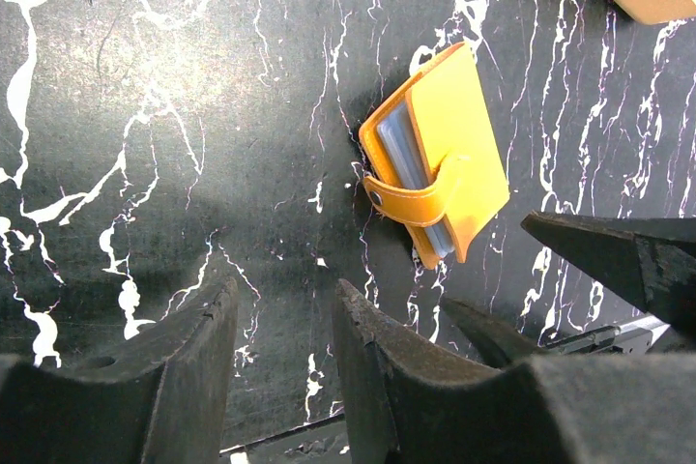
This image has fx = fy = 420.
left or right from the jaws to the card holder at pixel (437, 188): right
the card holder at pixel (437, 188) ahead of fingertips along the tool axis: 2.5 inches
